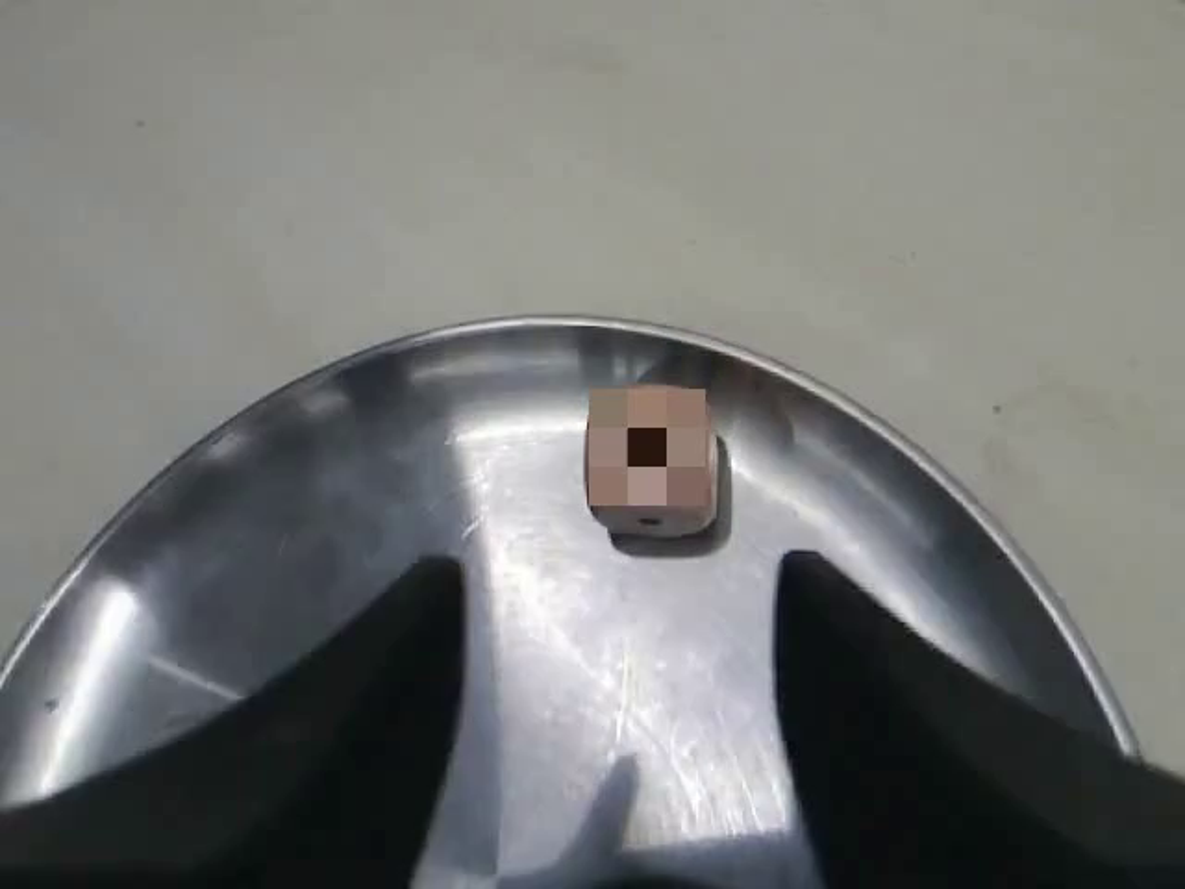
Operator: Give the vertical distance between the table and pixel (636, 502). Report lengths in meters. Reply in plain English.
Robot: It's 0.030 meters up.
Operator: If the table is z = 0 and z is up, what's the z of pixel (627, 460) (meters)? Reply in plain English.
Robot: Its height is 0.030 meters.
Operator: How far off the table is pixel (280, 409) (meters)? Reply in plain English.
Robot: It's 0.017 meters up.
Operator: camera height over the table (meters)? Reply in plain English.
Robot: The camera is at 0.216 meters.
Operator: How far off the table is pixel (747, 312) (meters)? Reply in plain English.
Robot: Its height is 0.000 meters.
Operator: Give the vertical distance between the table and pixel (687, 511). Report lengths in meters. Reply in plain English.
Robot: It's 0.026 meters up.
